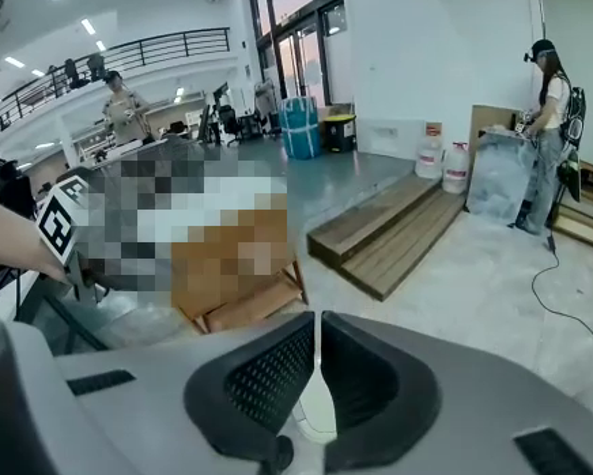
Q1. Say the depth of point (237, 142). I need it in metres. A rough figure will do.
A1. 5.80 m.

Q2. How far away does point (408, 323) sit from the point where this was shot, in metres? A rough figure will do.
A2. 1.01 m.

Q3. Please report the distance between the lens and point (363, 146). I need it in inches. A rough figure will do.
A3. 110 in.

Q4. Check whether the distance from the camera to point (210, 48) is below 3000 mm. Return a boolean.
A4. False

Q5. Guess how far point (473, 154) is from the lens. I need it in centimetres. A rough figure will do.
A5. 166 cm.

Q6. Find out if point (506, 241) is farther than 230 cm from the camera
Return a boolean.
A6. False

